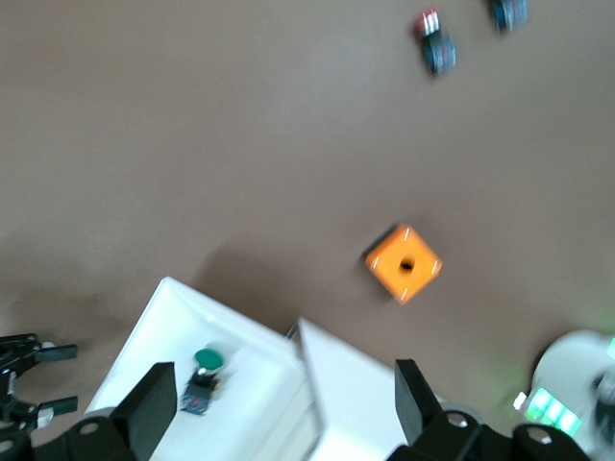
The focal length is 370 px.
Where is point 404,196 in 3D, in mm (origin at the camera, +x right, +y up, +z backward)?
(143, 54, -566)

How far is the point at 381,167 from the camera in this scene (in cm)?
55.6

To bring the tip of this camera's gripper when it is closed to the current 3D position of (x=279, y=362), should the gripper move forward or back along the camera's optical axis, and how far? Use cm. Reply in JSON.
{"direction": "forward", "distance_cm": 34.4}

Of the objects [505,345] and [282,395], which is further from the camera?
[505,345]

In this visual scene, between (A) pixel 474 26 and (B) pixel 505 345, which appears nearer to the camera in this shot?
(A) pixel 474 26

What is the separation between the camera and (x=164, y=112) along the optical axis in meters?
0.516

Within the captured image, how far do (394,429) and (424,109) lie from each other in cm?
42.8

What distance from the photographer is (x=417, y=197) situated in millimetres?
568

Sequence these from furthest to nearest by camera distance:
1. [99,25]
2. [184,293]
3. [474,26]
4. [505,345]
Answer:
[505,345], [474,26], [99,25], [184,293]

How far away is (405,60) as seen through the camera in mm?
533

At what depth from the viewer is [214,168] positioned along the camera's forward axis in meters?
0.534

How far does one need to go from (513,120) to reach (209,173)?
464mm

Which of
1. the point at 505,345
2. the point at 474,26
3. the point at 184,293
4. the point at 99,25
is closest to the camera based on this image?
the point at 184,293

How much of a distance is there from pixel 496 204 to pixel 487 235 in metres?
0.051

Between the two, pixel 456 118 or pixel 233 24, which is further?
pixel 456 118

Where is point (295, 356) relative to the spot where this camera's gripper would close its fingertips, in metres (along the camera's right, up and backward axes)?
(-0.007, -0.095, -0.297)

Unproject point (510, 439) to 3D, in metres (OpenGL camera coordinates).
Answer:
(0.056, -0.058, -0.102)

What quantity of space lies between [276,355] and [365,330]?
0.162 m

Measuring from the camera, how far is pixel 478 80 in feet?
1.796

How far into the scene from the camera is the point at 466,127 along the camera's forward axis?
55.7 cm

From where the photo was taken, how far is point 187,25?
1.640 ft

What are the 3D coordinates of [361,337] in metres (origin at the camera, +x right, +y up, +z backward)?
(0.083, -0.169, -0.596)

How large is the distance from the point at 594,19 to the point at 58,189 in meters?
0.817

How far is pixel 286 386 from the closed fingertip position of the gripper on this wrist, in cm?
36.2

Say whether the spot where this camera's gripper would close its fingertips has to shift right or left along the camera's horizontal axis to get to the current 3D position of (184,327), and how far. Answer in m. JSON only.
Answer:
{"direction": "left", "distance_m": 0.155}

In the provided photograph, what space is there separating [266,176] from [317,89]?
143 millimetres

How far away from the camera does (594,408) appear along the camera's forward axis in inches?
20.73
